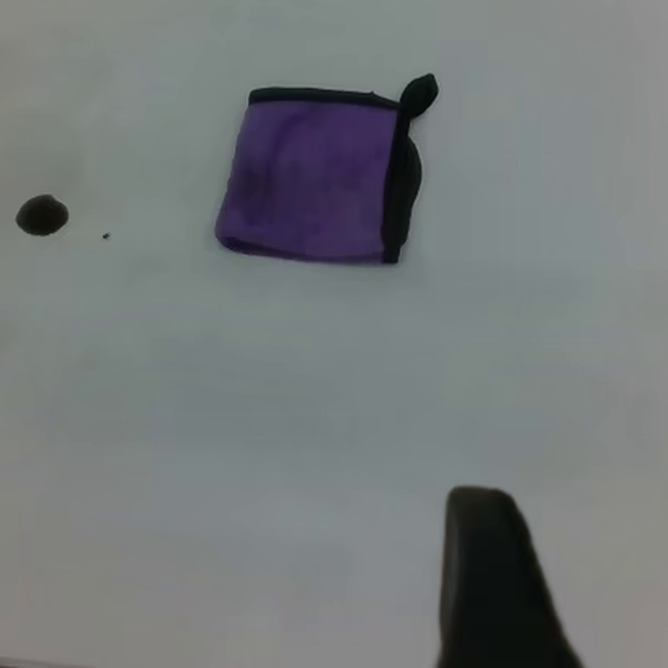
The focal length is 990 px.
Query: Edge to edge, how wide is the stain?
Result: 0.028 metres
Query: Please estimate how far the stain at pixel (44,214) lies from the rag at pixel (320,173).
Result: 0.170 metres
